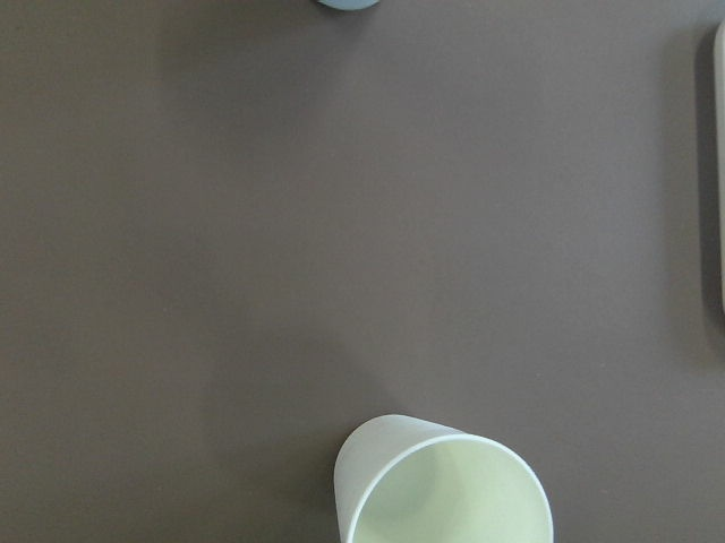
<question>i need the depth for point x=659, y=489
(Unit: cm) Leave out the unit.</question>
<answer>30</answer>
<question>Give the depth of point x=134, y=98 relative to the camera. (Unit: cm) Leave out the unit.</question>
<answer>24</answer>
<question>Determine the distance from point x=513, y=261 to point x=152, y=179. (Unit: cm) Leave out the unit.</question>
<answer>19</answer>
